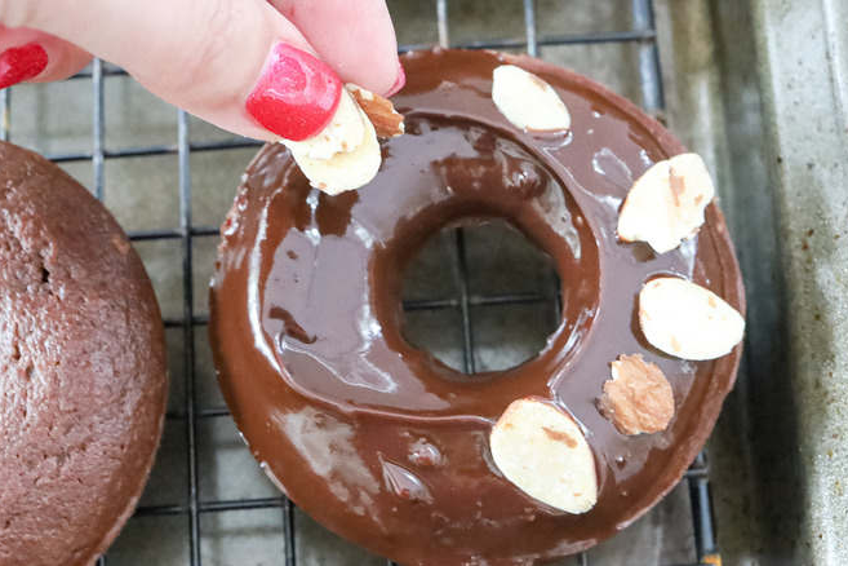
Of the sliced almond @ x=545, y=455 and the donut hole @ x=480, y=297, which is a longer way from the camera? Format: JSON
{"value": "donut hole"}
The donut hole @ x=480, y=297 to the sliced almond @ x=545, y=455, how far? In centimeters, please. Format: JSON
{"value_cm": 4.2}
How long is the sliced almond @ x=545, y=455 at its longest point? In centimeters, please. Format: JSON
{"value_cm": 1.8}
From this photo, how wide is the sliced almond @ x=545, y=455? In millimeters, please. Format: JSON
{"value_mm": 12}
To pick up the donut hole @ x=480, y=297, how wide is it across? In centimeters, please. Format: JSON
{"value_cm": 2.6}
